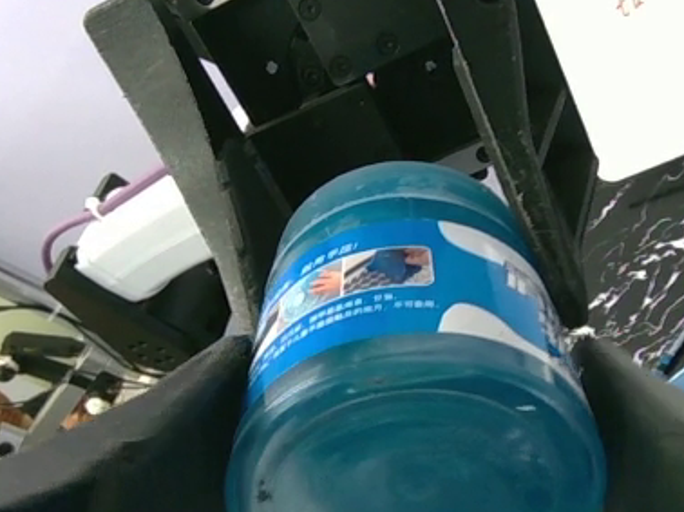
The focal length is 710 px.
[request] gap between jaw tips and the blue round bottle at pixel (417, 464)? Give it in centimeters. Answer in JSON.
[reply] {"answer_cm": 4.2}
